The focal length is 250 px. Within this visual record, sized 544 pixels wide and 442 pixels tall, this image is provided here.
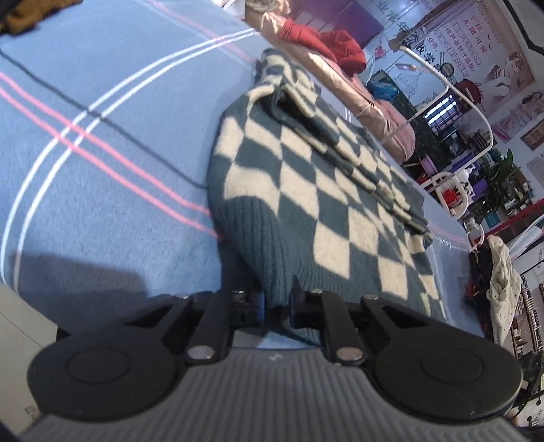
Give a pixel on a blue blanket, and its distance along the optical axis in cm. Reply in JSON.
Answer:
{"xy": [102, 190], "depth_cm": 12.1}

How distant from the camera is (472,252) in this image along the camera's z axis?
0.598m

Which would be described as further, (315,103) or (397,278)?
(315,103)

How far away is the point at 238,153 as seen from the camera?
20.5 cm

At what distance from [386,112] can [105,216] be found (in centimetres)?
152.4

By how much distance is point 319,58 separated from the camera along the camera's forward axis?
1.029 meters

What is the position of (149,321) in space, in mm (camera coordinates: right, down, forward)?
(-44, 36, 76)

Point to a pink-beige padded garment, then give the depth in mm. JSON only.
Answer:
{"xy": [357, 88], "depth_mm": 1114}

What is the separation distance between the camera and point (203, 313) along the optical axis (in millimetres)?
88

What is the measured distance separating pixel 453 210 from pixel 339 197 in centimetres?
114.6

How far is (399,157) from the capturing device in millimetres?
1337

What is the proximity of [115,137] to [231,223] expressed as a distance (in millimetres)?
102

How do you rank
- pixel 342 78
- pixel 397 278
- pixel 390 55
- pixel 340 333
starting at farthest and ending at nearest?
pixel 390 55, pixel 342 78, pixel 397 278, pixel 340 333

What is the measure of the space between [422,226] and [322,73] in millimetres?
943

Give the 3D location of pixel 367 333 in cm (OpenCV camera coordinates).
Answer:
(3.3, 4.1, 8.1)

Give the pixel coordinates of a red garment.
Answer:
[323, 41]

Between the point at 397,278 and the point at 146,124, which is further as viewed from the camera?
the point at 397,278

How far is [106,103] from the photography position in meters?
0.147

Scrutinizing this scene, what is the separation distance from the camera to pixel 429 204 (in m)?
0.685

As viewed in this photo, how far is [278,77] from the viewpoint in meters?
0.296
